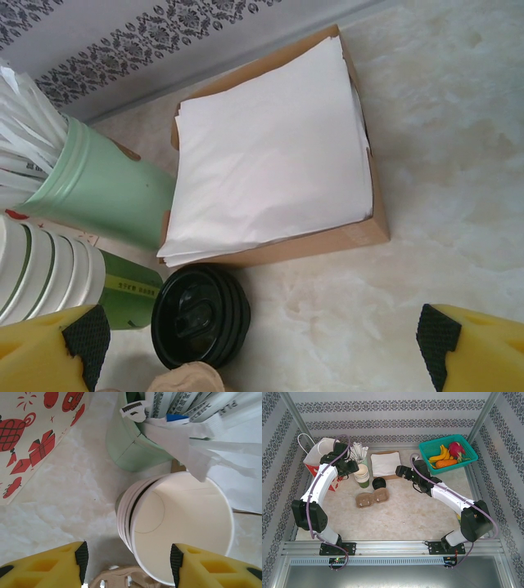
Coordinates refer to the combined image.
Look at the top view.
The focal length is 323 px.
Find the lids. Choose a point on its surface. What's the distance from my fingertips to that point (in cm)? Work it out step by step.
Where the fingertips would meet: at (264, 320), depth ≈ 9.3 cm
Lids: at (200, 314), depth ≈ 29.5 cm
Forward = object depth - fingertip depth = 29.5 - 9.3 = 20.2 cm
Right of the fingertips ≈ -5.7 cm
Down from the fingertips ≈ 7.1 cm
Straight-line distance = √(forward² + right² + down²) = √(20.2² + (-5.7)² + 7.1²) = 22.2 cm
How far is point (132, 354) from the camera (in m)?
0.357
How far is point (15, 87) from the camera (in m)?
0.244
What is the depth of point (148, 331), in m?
0.358
